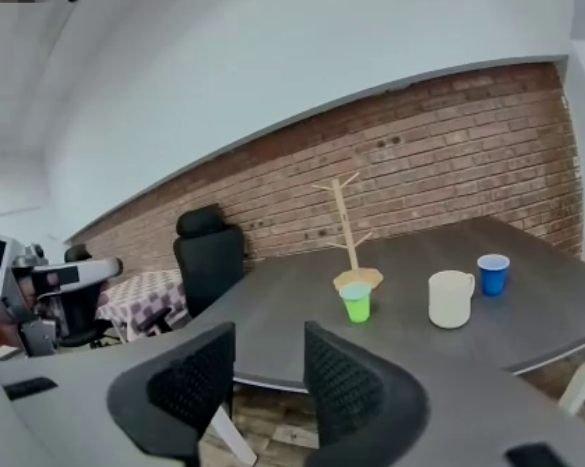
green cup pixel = (356,300)
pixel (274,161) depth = 1120 mm
